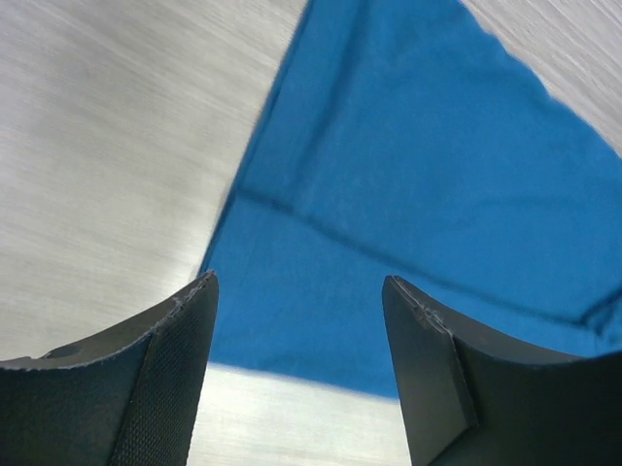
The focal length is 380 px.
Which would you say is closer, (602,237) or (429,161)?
(429,161)

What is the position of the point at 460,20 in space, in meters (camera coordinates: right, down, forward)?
(0.111, -0.160, 0.282)

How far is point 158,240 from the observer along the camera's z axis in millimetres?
249

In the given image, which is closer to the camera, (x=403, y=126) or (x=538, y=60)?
(x=403, y=126)

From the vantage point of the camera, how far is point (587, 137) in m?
0.345

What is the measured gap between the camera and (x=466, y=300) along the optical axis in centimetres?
34.2

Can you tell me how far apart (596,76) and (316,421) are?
390mm

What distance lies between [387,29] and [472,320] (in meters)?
0.238

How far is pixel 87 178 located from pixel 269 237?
120mm

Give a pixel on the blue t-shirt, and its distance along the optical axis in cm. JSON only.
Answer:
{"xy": [428, 175], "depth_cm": 30.3}

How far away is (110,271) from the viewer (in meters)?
0.244

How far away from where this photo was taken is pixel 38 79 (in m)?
0.211

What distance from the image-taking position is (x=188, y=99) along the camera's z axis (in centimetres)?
23.7

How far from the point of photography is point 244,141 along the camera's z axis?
25.3cm

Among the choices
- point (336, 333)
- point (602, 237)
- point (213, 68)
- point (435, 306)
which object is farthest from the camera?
point (602, 237)

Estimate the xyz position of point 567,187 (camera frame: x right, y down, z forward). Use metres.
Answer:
(0.237, -0.044, 0.351)

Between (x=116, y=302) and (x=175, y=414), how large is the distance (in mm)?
178

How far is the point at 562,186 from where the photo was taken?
348 mm
